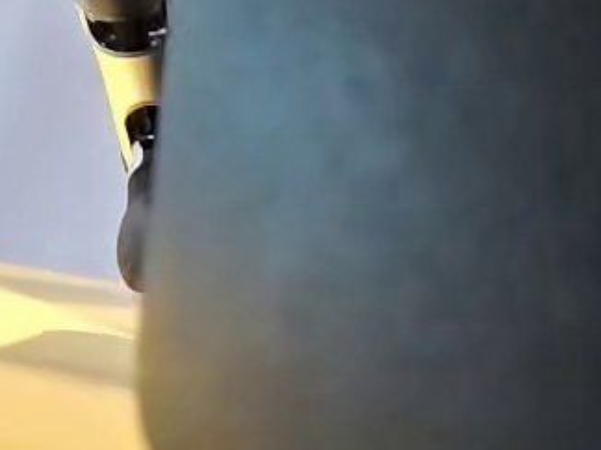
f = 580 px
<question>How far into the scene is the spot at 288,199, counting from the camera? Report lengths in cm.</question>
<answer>The distance between the lens and the spot at 288,199 is 7.8 centimeters.</answer>
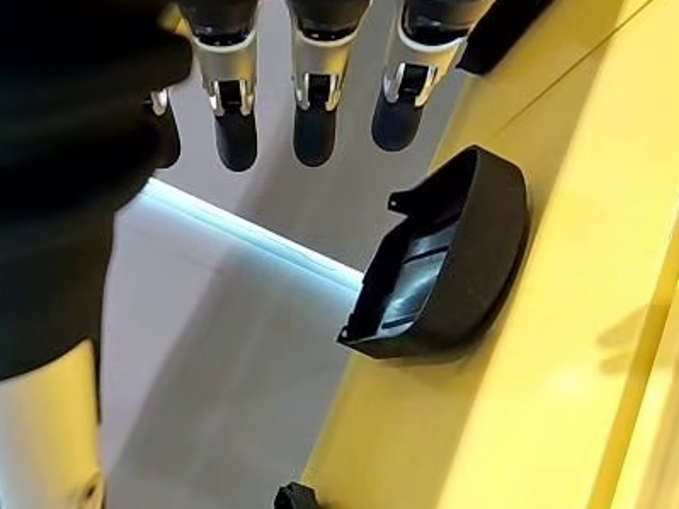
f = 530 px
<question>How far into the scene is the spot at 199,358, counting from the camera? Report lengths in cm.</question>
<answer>The distance between the lens and the spot at 199,358 is 81.8 centimeters.</answer>
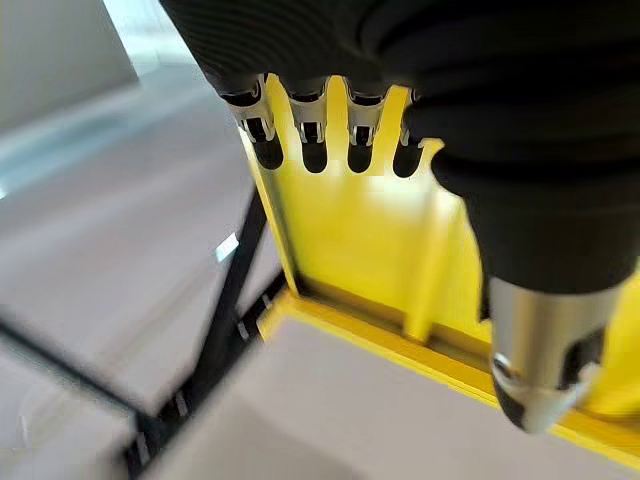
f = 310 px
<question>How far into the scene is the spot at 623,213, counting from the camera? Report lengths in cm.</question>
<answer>The distance between the lens and the spot at 623,213 is 5.3 centimeters.</answer>
